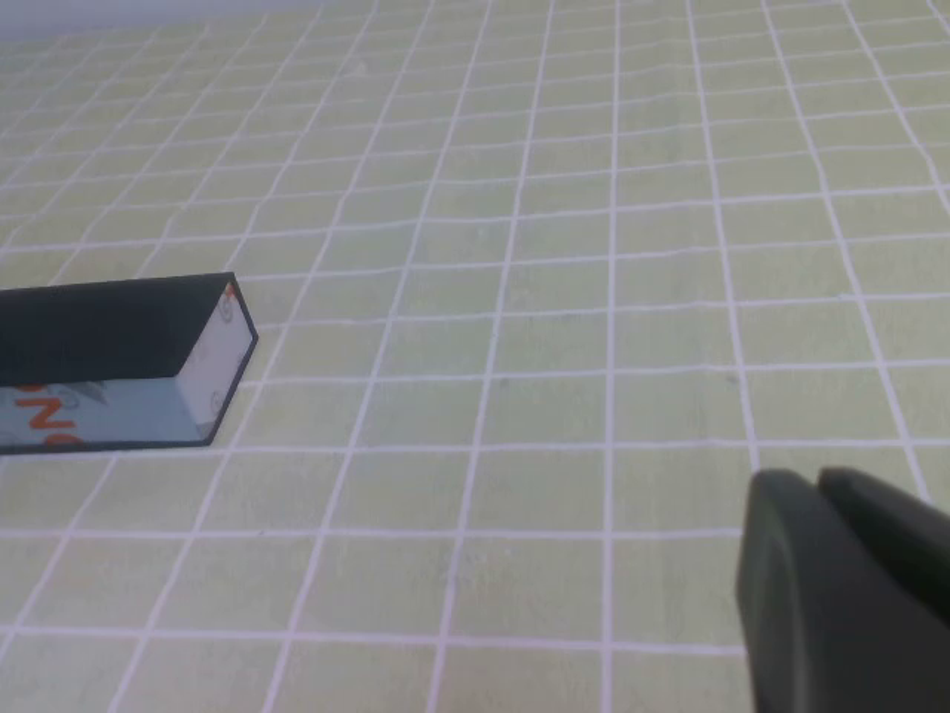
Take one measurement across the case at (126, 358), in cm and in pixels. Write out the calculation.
Physical size: about 7.3 cm
Edges: (123, 281), (131, 447)
Size in the image = sqrt((131 - 123)^2 + (447 - 281)^2) = 166 px
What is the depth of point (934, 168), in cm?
42.5
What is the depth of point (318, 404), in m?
0.37
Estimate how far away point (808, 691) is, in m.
0.07
